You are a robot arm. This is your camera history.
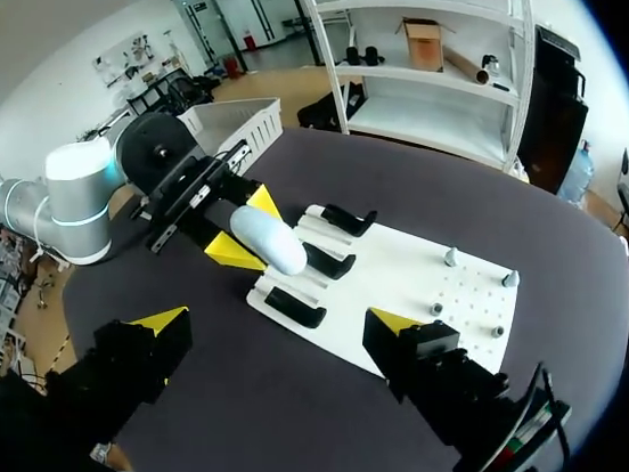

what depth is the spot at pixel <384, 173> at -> approx. 1.1 ft
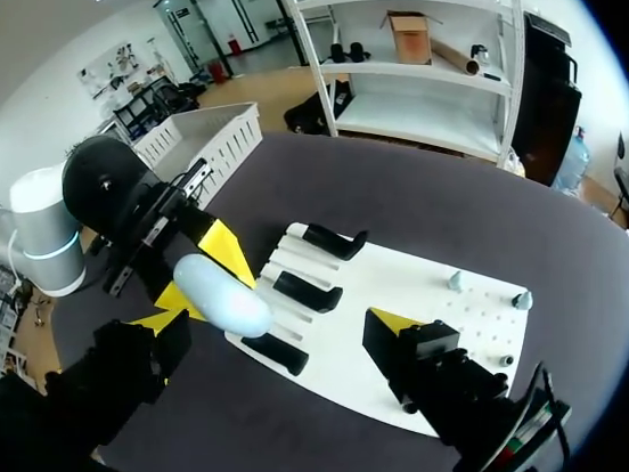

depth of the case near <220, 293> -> approx. 0.3 ft
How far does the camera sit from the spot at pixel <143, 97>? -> approx. 7.8 ft
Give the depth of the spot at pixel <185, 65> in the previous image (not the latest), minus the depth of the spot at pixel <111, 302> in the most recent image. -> 9.5 ft
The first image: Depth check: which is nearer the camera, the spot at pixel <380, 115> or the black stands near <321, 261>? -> the black stands near <321, 261>
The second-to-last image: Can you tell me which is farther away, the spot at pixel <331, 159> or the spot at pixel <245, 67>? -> the spot at pixel <245, 67>
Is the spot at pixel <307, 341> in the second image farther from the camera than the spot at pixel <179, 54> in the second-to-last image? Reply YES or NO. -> NO
